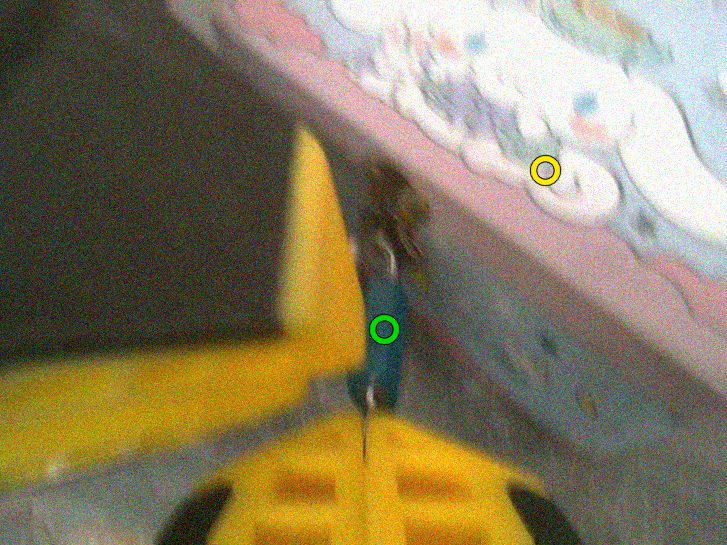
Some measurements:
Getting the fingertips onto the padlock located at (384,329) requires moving 0.3 cm right, 1.4 cm up and 1.9 cm forward.
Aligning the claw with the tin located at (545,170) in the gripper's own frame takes 3.9 cm right and 4.9 cm up.
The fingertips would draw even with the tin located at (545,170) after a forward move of 2.8 cm.
